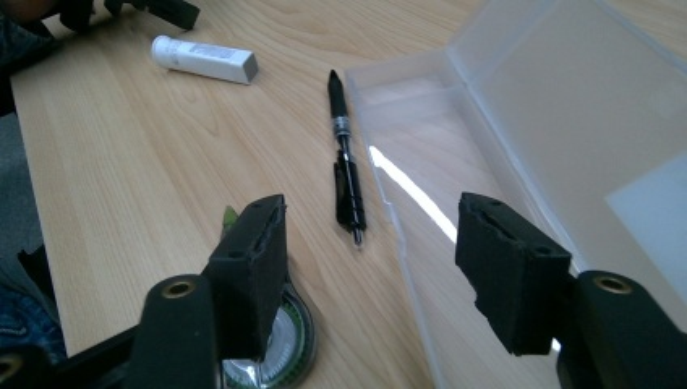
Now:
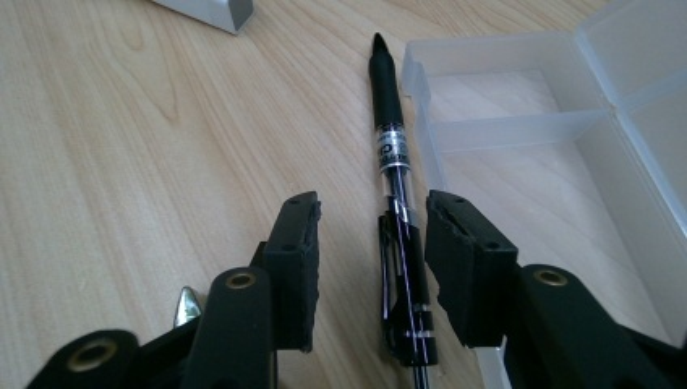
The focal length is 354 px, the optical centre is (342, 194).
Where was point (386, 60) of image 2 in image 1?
[337, 83]
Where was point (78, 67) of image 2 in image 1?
[161, 116]
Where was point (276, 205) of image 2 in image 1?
[276, 167]
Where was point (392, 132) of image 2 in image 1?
[339, 117]
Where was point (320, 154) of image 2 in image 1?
[301, 139]
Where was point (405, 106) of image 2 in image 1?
[350, 106]
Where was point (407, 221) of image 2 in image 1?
[349, 161]
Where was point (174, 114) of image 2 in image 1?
[216, 131]
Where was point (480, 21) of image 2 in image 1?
[399, 53]
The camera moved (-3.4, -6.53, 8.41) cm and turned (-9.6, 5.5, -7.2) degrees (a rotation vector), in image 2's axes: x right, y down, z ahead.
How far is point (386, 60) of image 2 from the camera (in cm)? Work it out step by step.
Same point in image 1: (337, 83)
Lens distortion: small
With the camera's turn undone = (337, 83) rotated by (9.6, -5.5, 7.2) degrees = (320, 11)
Parallax in x = 320 - 386 = -66 px
Pixels from centre = 320 - 342 = -22 px
Depth = (focal length * move right - pixels from centre * move ahead) / parallax = (354 * (-3.4) - (-22) * 8.41) / (-66) = (-1203.6 - (-185.02)) / (-66) = -1018.58 / (-66) = 15.4 cm
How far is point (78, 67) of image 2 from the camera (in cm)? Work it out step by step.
Same point in image 1: (161, 116)
Lens distortion: small
With the camera's turn undone = (161, 116) rotated by (9.6, -5.5, 7.2) degrees = (120, 17)
Parallax in y = 17 - 67 = -50 px
Pixels from centre = 17 - 194 = -177 px
Depth = (focal length * move down - pixels from centre * move ahead) / parallax = (354 * (-6.53) - (-177) * 8.41) / (-50) = (-2311.62 - (-1488.57)) / (-50) = -823.05 / (-50) = 16.5 cm
